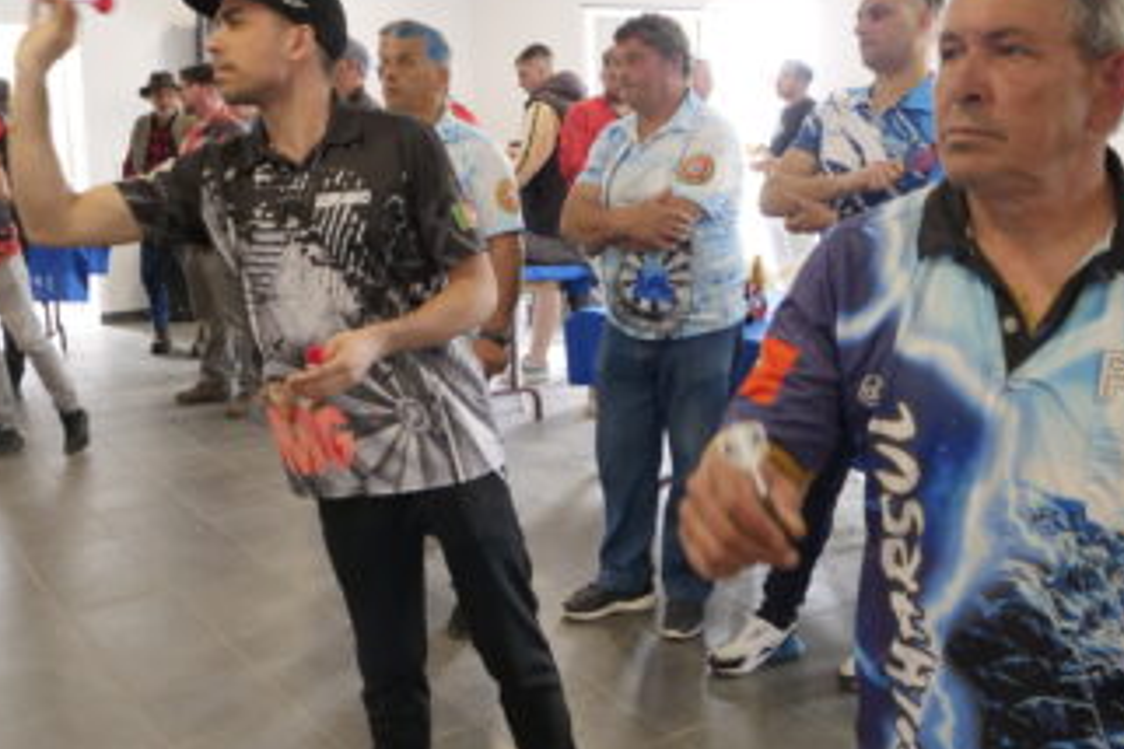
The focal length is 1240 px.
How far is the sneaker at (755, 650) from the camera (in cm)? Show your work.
Opposite edges: (707, 661), (796, 630)
Physical span across the line of sight: about 25.4 cm
Apparent span = sqrt((796 - 707)^2 + (661 - 630)^2) = 94 px
Distance from the camera = focal length * physical span / apparent span = 1240 * 25.4 / 94 = 335.1 cm
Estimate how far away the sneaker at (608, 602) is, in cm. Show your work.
Opposite edges: (562, 610), (654, 593)
Physical span across the line of sight: about 28.0 cm
Apparent span = sqrt((654 - 562)^2 + (610 - 593)^2) = 94 px
Distance from the camera = focal length * physical span / apparent span = 1240 * 28.0 / 94 = 369.4 cm
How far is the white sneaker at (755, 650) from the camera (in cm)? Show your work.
Opposite edges: (707, 661), (796, 629)
Physical span across the line of sight: about 25.3 cm
Apparent span = sqrt((796 - 707)^2 + (661 - 629)^2) = 95 px
Distance from the camera = focal length * physical span / apparent span = 1240 * 25.3 / 95 = 330.2 cm
